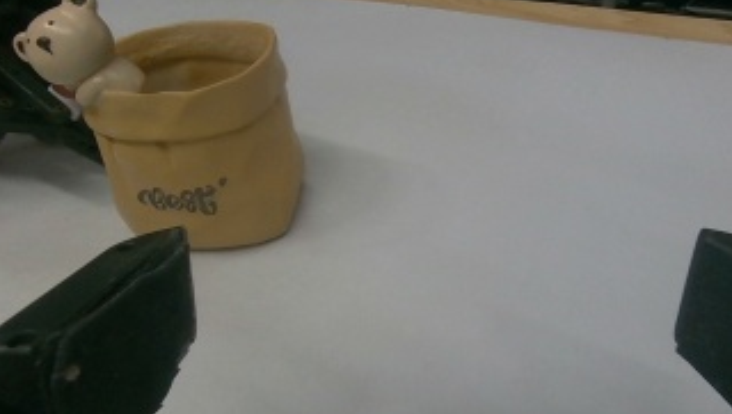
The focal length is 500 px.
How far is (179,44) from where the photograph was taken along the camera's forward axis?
8.72 inches

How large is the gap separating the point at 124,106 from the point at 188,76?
61 millimetres

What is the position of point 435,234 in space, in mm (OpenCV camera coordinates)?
(30, 12, 214)

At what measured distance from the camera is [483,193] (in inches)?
9.08

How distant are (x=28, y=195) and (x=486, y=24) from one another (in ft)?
1.057

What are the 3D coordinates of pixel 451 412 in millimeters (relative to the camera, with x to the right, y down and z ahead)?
(27, 65, 153)

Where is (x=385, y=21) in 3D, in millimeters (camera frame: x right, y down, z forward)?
(16, -149, 402)

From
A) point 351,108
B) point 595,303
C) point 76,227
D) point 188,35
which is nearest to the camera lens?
point 595,303

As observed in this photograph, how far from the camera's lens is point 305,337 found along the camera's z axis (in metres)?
0.182

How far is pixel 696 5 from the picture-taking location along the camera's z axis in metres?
1.496

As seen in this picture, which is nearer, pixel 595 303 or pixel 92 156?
pixel 595 303

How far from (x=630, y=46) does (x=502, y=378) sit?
0.268 metres

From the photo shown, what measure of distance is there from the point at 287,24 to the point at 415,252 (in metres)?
0.288

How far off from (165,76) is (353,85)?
13.0 cm

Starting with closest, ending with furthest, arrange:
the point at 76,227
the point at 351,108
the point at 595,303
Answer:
the point at 595,303
the point at 76,227
the point at 351,108

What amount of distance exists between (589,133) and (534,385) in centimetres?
15.3

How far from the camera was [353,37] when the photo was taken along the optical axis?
15.16 inches

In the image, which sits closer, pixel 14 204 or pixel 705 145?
pixel 705 145

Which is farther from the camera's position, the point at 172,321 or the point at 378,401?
the point at 378,401

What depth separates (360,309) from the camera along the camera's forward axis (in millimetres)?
188

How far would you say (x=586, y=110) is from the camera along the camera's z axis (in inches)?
10.79

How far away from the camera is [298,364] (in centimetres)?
17.3

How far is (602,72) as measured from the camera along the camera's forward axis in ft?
0.999
